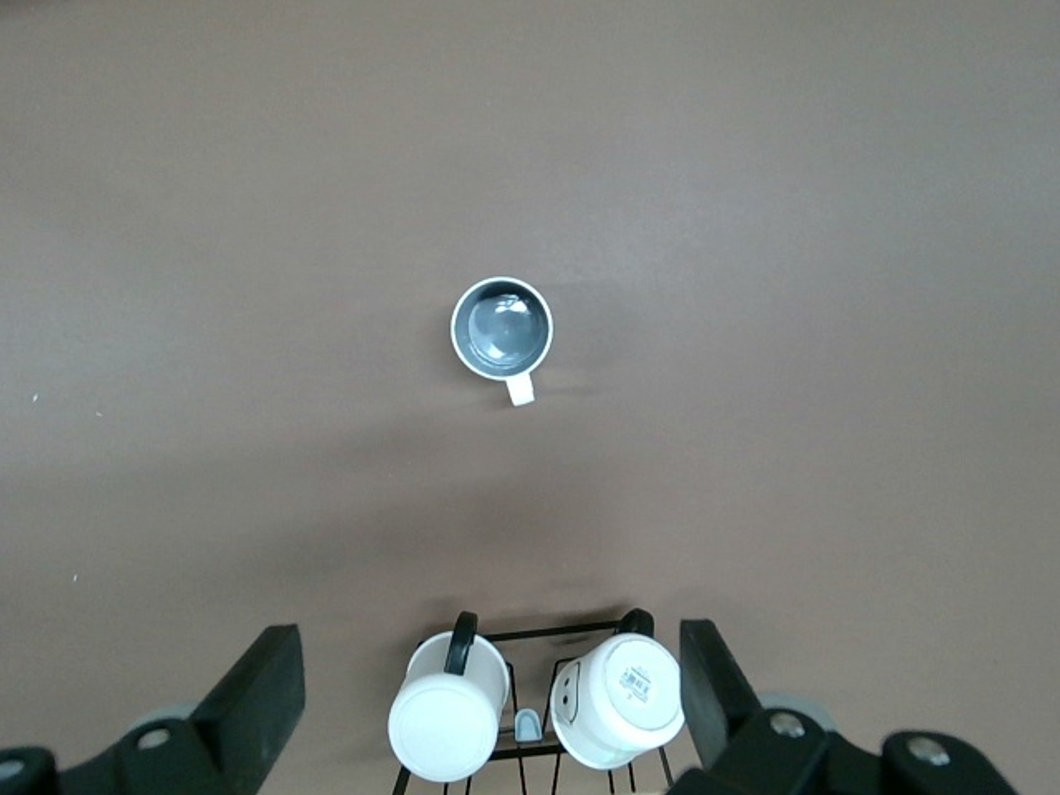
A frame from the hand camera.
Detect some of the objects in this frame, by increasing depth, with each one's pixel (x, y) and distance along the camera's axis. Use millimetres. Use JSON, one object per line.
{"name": "white mug", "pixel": [616, 703], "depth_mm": 494}
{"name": "white mug", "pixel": [444, 717], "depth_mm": 499}
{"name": "white mug", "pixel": [501, 327], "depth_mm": 577}

